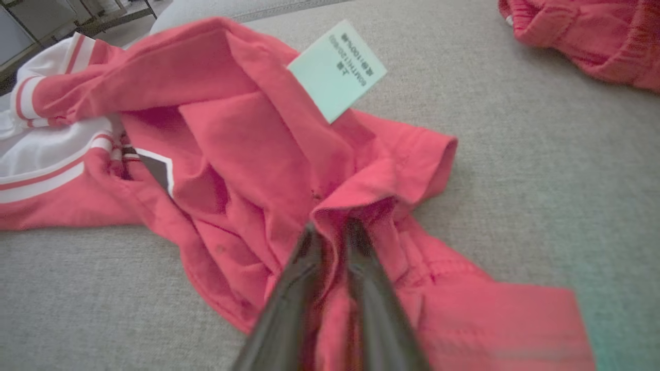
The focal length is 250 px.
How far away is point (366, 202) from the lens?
0.085m

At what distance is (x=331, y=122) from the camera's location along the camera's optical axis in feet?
0.356

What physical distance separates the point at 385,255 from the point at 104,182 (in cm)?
13.6

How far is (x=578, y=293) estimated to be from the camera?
8.3cm

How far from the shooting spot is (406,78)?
157 mm

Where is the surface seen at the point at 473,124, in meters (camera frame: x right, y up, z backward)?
(0.073, 0.042, -0.128)

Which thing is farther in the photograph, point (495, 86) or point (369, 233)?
point (495, 86)

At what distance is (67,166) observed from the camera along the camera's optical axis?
0.147 meters

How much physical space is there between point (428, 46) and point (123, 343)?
241 millimetres

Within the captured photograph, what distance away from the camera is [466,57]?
16.0cm

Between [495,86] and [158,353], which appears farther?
[495,86]

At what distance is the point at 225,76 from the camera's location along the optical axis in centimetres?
11.1

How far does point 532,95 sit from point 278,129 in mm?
136

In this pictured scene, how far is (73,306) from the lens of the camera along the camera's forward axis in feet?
0.381

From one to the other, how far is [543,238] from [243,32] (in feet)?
0.479

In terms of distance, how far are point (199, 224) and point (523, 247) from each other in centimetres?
12.9

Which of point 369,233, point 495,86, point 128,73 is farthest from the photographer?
point 495,86

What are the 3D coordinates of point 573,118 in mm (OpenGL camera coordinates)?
(120, 43, -120)

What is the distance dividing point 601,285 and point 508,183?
0.157 feet

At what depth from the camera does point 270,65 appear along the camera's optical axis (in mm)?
101

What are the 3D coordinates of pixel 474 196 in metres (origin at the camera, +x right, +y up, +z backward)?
(0.061, 0.004, -0.107)

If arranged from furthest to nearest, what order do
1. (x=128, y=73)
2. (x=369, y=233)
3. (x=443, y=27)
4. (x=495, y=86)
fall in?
(x=443, y=27) > (x=495, y=86) > (x=128, y=73) > (x=369, y=233)
